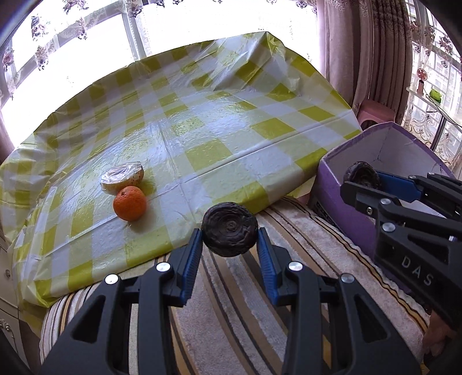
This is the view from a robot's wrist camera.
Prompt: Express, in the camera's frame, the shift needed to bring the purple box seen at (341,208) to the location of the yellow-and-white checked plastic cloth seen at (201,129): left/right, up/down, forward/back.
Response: 177 mm to the left, 127 mm up, 125 mm forward

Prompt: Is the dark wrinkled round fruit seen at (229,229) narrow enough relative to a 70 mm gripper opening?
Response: yes

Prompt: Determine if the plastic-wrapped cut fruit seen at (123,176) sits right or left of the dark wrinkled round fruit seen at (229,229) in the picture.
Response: left

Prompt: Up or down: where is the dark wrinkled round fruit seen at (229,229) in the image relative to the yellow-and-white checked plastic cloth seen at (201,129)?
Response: down

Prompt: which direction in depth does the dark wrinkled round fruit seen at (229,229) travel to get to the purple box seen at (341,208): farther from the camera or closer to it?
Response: farther

